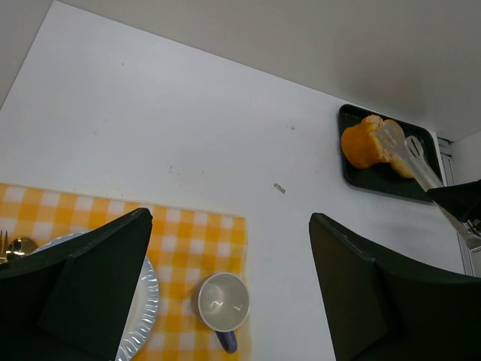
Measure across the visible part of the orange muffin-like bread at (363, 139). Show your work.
Real size ≈ 10.5 cm
Endpoints: (359, 123), (370, 166)
Apparent size = √((370 - 359)² + (166 - 123)²) = 44 px
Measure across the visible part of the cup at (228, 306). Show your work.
Real size ≈ 7.6 cm
Endpoints: (206, 325), (247, 292)
Apparent size = √((247 - 206)² + (325 - 292)²) = 53 px
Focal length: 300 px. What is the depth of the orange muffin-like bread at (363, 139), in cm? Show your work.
Distance = focal length × real size / apparent size = 300 × 10.5 / 44 = 71.6 cm
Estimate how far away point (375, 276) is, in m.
0.078
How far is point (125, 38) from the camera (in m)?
0.640
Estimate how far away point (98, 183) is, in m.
0.520
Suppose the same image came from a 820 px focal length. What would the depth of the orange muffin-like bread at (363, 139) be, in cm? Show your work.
Distance = focal length × real size / apparent size = 820 × 10.5 / 44 = 195.7 cm
